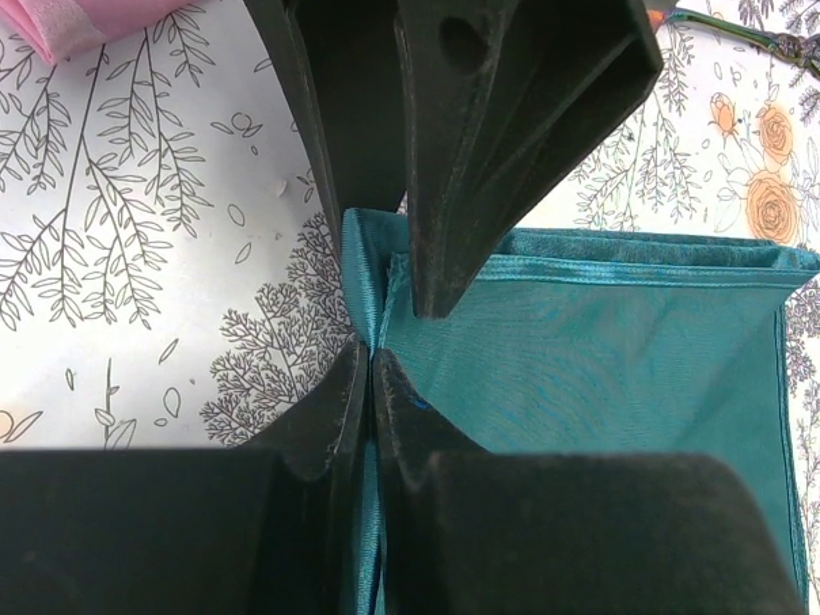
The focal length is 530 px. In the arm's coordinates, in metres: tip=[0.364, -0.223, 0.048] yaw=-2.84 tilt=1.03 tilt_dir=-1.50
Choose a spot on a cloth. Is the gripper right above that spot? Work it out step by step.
Cloth: at (67, 7)
Spot straight below the gripper: (340, 357)
Gap right in the picture ≈ -0.083 m
Gap up in the picture ≈ 0.090 m
Picture right, in the arm's axes = (cos(yaw), sin(yaw)) = (cos(-2.84), sin(-2.84)) = (-0.955, -0.297)
Picture up, in the arm's axes = (-sin(yaw), cos(yaw)) = (0.297, -0.955)
Move = gap right * picture right + gap up * picture up = -0.083 * (-0.955, -0.297) + 0.090 * (0.297, -0.955) = (0.106, -0.061) m
Target = tip + move = (0.364, -0.223) + (0.106, -0.061) = (0.470, -0.284) m
Distance to move = sqrt(0.106^2 + (-0.061)^2) = 0.122 m
Lined up (within 0.02 m)? 0.122 >= 0.02, so no
